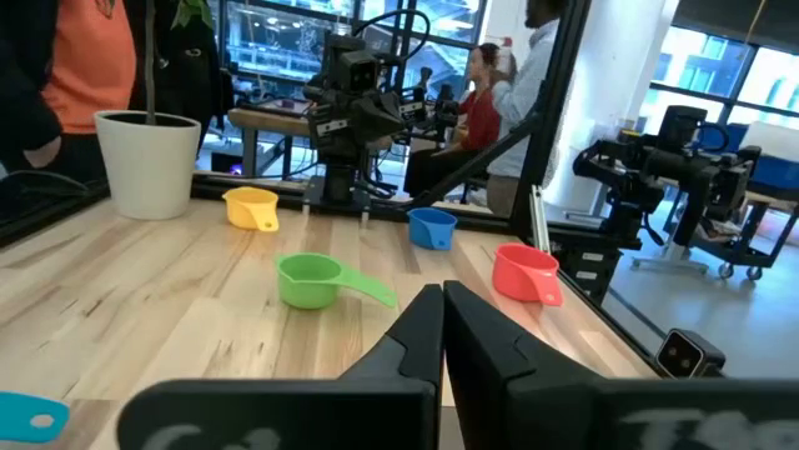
### Along the hand's own axes, what displacement gets it to the blue measuring cup located at (34, 416)?
Options: left: 0.231 m, then up: 0.132 m, then forward: 0.090 m | right: 0.231 m, then up: 0.132 m, then forward: 0.090 m | right: 0.231 m, then down: 0.132 m, then forward: 0.090 m | left: 0.231 m, then down: 0.132 m, then forward: 0.090 m
left: 0.231 m, then down: 0.132 m, then forward: 0.090 m

### How far do I need to slide sideways to line up with the red measuring cup located at (526, 268)?
Options: left: 0.148 m | right: 0.148 m
right: 0.148 m

### Could you estimate how far the red measuring cup located at (526, 268) is from the camera?
Options: 2.376 m | 0.527 m | 5.043 m | 1.119 m
0.527 m

